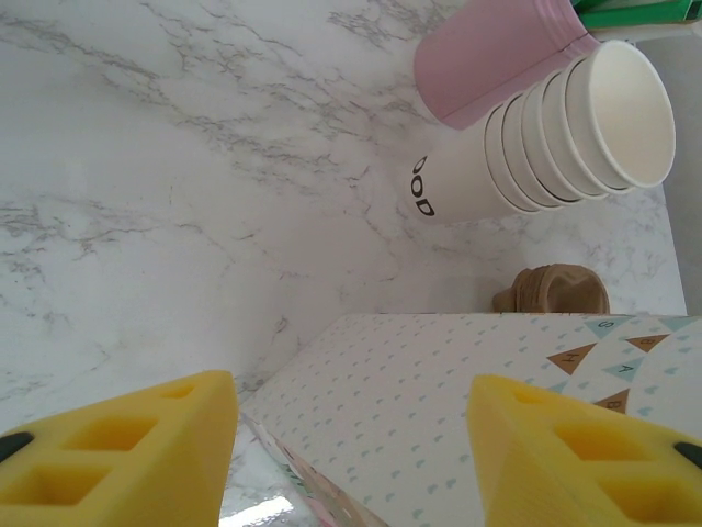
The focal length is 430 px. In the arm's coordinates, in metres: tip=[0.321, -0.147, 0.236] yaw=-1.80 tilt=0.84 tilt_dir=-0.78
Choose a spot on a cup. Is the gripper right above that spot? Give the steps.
Cup: pixel (618, 103)
Spot straight below the gripper: (186, 354)
Error right in the image ≈ 0.192 m
Error up in the image ≈ 0.146 m
Image right, in the arm's axes = (cos(yaw), sin(yaw)) = (cos(-1.80), sin(-1.80)) = (-0.227, -0.974)
Image up, in the arm's axes = (-sin(yaw), cos(yaw)) = (0.974, -0.227)
Move = error right × image right + error up × image up = 0.192 × (-0.227, -0.974) + 0.146 × (0.974, -0.227) = (0.099, -0.220) m
Target = tip + move = (0.321, -0.147) + (0.099, -0.220) = (0.420, -0.367) m
Distance to move = √(0.099² + (-0.220)²) = 0.241 m
Lined up (within 0.02 m)? 0.241 ≥ 0.02, so no
